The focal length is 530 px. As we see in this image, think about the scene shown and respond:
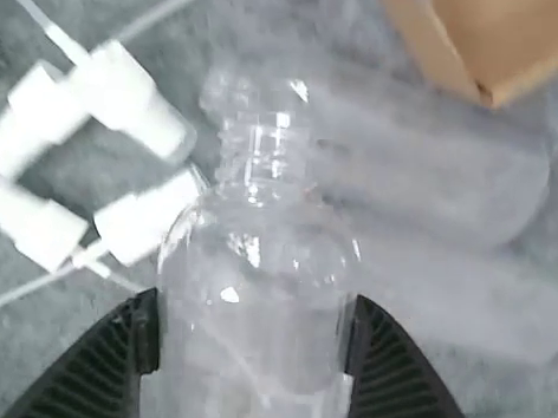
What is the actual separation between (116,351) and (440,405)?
6.4 cm

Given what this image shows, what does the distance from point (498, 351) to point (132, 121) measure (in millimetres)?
186

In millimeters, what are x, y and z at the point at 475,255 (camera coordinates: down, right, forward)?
(20, 82, 229)

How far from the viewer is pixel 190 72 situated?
0.20m

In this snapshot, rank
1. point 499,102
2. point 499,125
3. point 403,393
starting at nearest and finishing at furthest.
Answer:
point 403,393, point 499,102, point 499,125

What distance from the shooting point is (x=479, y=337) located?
0.24 metres

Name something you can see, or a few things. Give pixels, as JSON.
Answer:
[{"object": "bottle", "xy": [257, 261]}]

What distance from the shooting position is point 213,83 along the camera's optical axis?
0.20 meters

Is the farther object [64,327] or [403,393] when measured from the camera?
[64,327]

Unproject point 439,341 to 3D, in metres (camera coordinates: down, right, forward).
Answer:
(0.059, 0.071, 0.240)

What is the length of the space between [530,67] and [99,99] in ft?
0.45

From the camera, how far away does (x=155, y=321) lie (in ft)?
0.41

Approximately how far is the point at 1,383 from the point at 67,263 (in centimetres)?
6.8

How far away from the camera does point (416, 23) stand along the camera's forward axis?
0.17m

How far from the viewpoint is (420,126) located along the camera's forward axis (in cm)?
20.9

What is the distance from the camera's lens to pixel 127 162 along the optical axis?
204mm

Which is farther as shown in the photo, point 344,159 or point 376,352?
point 344,159

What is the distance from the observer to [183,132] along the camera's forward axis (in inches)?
7.84
